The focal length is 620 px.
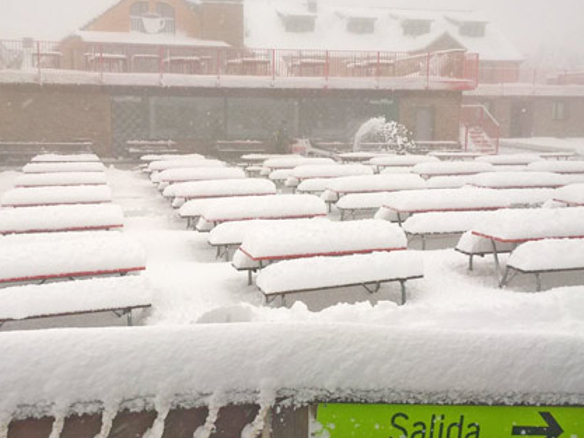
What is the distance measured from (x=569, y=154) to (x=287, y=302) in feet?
68.2

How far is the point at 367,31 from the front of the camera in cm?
4498

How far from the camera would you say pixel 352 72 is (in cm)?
3027

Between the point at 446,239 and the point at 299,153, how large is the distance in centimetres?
1272

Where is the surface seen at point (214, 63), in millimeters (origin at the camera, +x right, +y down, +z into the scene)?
(-4374, -8796, 34864)

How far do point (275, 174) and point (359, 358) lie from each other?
14.6m

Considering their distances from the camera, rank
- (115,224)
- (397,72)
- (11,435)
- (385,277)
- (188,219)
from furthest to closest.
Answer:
(397,72) > (188,219) > (115,224) > (385,277) > (11,435)

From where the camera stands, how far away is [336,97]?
2581 cm

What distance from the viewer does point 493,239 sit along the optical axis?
9327 mm

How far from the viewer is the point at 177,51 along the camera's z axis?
3531cm

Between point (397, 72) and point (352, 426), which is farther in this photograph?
point (397, 72)

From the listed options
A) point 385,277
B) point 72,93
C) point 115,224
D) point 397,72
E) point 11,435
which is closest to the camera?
point 11,435

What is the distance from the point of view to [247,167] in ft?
70.9

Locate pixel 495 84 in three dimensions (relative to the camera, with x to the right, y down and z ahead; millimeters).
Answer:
(13039, -8665, 41077)

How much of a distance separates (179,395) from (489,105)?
42.3 m

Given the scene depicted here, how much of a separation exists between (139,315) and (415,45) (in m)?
40.3

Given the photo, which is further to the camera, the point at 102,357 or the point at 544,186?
the point at 544,186

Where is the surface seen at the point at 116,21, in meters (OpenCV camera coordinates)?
(-10.48, -11.83, 36.50)

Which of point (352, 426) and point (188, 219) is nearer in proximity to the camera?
point (352, 426)

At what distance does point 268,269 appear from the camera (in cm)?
765

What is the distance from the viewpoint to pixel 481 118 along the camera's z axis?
3573cm

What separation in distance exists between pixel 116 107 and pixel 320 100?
28.0ft

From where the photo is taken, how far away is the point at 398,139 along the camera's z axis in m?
24.9
